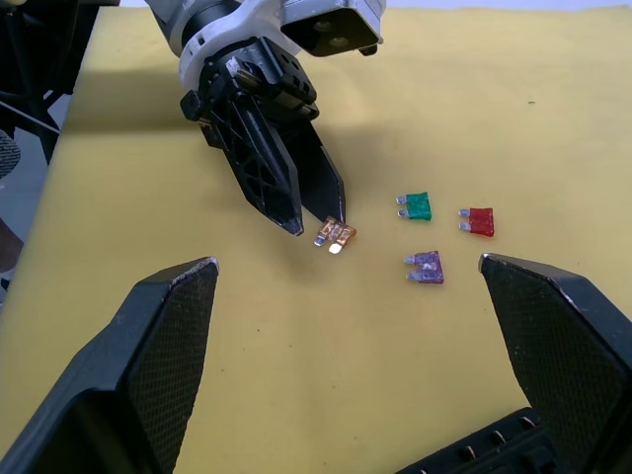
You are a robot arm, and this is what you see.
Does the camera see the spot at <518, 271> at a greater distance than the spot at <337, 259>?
nope
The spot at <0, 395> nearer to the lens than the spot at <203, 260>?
nope
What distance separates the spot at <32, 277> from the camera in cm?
19.4 cm
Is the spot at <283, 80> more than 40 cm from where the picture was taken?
nope
